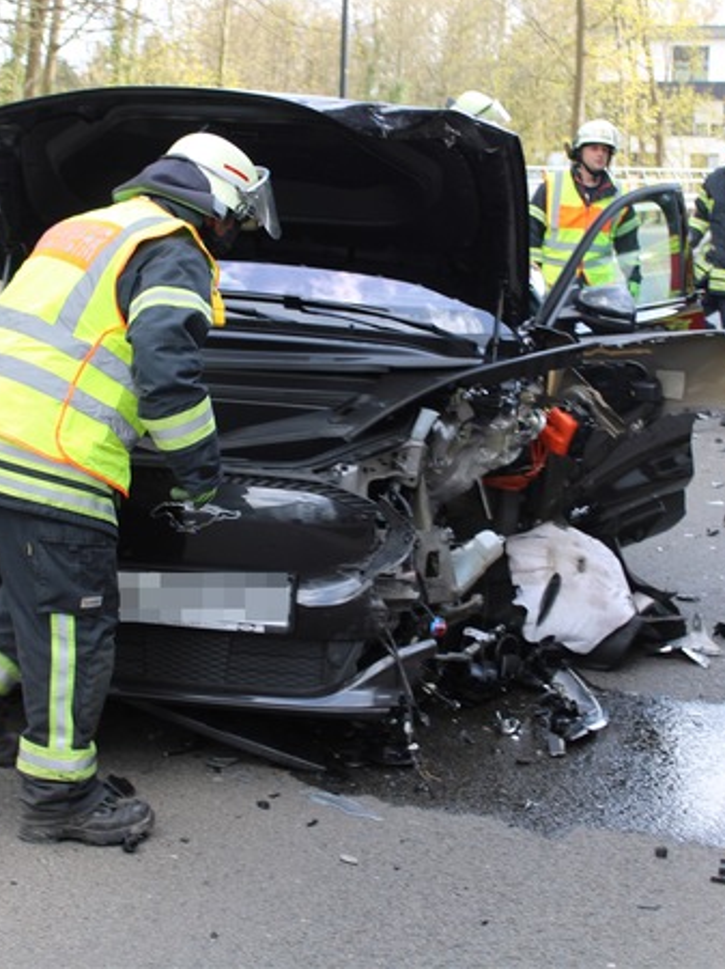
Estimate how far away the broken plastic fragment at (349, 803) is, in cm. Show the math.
Opposite edges: (306, 791), (383, 819)
Actual span ≈ 21.8 cm
Span in pixels = √((383 − 306)² + (819 − 791)²) = 82 px
Focal length ≈ 1520 px
Distance = focal length × actual span / span in pixels = 1520 × 21.8 / 82 = 404.1 cm
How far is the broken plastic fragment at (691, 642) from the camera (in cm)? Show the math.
Opposite edges: (698, 615), (663, 655)
Actual span ≈ 19.2 cm
Span in pixels = √((698 − 663)² + (655 − 615)²) = 53 px
Distance = focal length × actual span / span in pixels = 1520 × 19.2 / 53 = 550.6 cm
